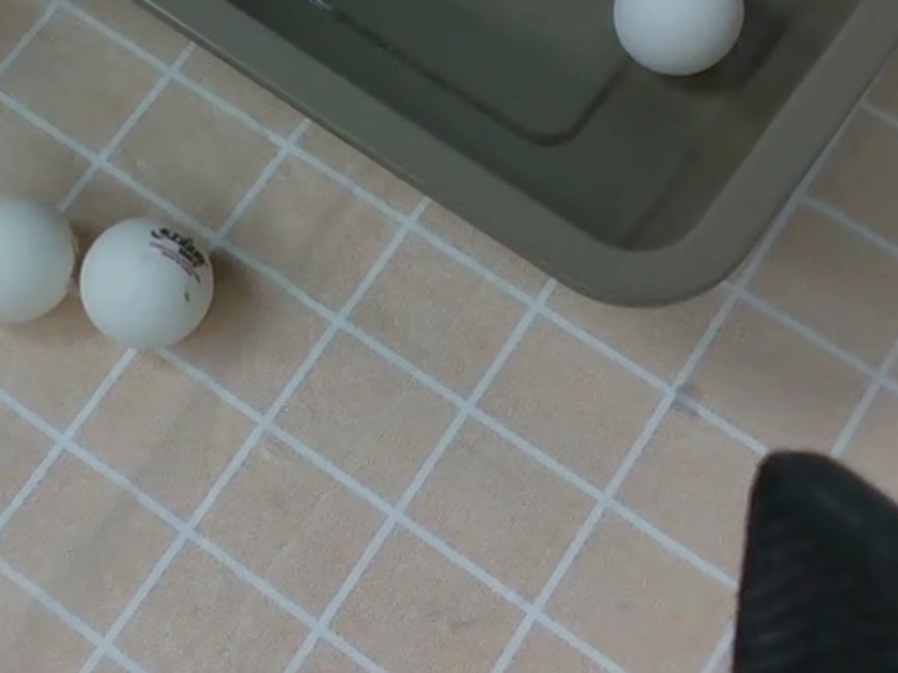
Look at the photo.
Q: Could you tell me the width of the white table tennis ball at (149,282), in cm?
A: about 3.9 cm
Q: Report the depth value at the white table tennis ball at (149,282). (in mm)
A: about 473 mm
